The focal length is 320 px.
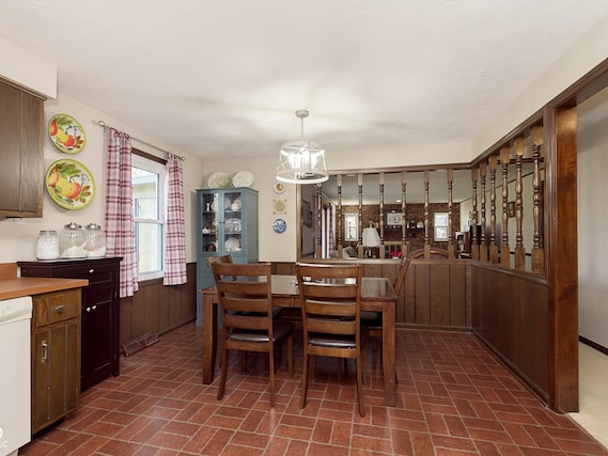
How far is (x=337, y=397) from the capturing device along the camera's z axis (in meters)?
2.35

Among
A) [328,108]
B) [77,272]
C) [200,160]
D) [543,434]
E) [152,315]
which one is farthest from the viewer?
[200,160]

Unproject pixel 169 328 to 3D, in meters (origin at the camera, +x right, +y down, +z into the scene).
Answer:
(-1.67, 1.24, 3.97)

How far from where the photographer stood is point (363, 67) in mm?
2277

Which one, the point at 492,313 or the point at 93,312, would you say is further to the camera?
the point at 492,313

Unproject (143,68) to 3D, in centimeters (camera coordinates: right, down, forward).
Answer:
(-114, -114, 228)

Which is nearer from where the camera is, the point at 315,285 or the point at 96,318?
the point at 315,285

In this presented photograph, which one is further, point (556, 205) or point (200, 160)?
point (200, 160)

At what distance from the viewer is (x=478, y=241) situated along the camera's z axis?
414 cm

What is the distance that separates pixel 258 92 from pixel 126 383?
8.52ft

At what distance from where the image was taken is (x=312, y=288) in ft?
6.89

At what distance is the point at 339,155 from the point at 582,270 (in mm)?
3161

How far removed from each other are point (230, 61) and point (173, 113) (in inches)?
46.8

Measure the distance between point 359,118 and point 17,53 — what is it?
8.74 ft

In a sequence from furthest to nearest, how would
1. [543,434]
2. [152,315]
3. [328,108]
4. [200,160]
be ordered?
1. [200,160]
2. [152,315]
3. [328,108]
4. [543,434]

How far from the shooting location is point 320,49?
2.05 metres

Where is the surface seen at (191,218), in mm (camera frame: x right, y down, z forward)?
(-1594, -136, 4556)

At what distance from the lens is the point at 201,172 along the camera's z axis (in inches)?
191

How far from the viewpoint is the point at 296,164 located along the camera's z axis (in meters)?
2.81

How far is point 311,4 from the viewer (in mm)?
1660

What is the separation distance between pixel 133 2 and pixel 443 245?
35.3 ft

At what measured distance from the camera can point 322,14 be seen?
173 cm

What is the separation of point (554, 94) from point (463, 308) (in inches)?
104
